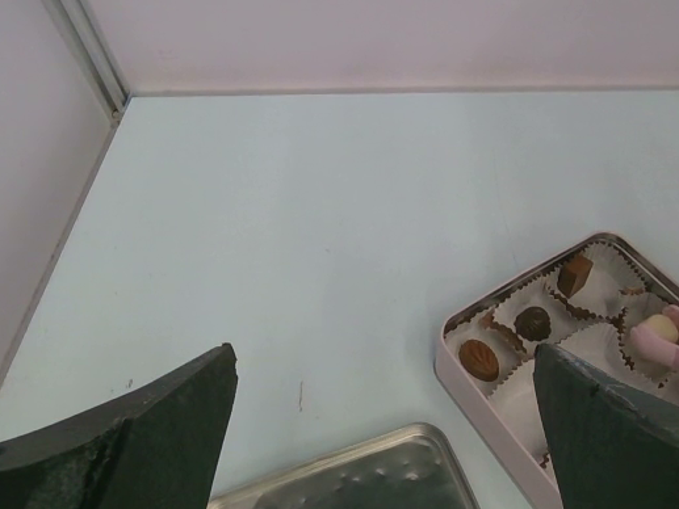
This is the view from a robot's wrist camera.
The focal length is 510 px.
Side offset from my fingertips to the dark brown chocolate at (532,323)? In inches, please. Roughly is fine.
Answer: 5 in right
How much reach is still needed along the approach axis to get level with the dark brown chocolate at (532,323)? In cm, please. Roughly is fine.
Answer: around 16 cm
